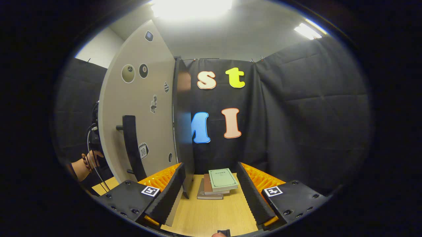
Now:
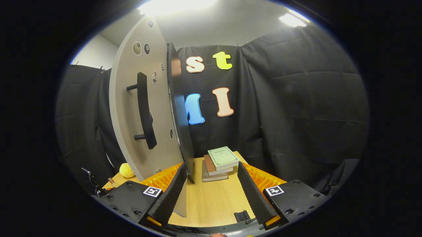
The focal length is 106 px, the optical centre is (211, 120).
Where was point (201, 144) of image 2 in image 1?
[203, 163]
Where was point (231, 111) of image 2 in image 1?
[239, 133]
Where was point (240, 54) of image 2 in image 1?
[254, 71]
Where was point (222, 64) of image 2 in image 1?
[235, 82]
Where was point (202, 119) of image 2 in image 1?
[208, 139]
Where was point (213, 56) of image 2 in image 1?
[226, 72]
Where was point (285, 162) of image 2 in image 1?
hidden
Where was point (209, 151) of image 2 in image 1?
[209, 171]
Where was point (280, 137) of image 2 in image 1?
[285, 163]
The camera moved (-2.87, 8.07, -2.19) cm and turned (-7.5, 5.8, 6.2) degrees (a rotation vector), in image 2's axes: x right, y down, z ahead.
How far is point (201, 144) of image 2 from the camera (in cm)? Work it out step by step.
In image 1: (203, 163)
Lens distortion: too large to triangulate
Depth by eye ≈ 94.8 cm
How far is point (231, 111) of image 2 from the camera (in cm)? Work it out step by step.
In image 1: (239, 133)
Lens distortion: small
With the camera's turn undone = (239, 133) rotated by (7.5, -5.8, -6.2) degrees = (228, 117)
Parallax in y = 117 − 111 = 6 px, too small to triangulate
Depth by eye ≈ 97.3 cm
